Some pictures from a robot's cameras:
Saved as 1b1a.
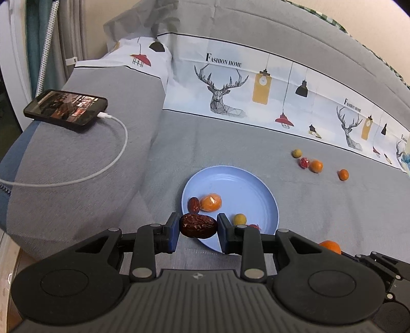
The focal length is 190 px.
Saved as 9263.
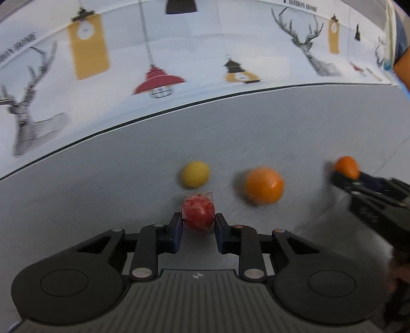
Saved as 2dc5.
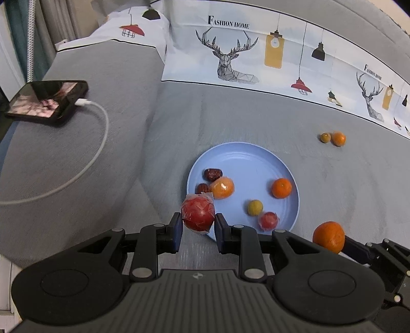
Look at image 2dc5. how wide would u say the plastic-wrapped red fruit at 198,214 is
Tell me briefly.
roughly 1.0 inches

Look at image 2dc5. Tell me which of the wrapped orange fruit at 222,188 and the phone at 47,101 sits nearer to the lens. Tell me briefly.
The phone, by the look of it.

